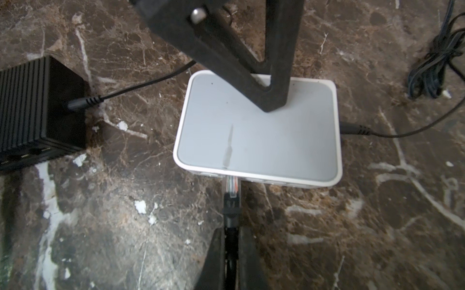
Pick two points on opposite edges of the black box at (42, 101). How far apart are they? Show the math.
Physical span ≈ 7.3 cm
Edges: (42, 57), (42, 161)
Apparent span = 161 - 57 = 104 px
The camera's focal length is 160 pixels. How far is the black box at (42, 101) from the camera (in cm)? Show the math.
Depth = focal length * physical span / apparent span = 160 * 7.3 / 104 = 11.2 cm
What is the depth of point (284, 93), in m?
0.10
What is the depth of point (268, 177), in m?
0.10
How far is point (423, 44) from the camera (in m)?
0.15
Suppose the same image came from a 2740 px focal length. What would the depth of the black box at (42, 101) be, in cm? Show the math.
Depth = focal length * physical span / apparent span = 2740 * 7.3 / 104 = 192.3 cm
